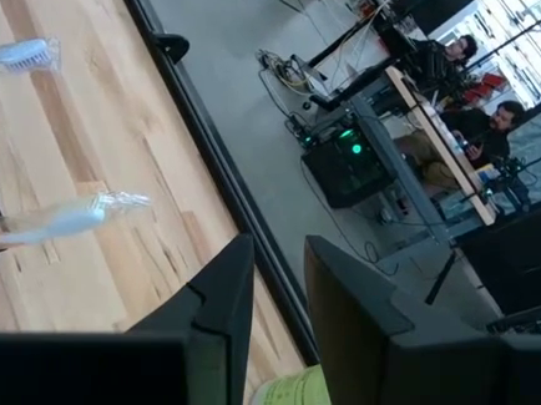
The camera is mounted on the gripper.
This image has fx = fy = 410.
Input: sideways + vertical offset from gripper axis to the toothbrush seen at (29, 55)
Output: left: 14.7 cm and up: 4.1 cm
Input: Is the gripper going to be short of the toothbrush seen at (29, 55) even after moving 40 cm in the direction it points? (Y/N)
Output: N
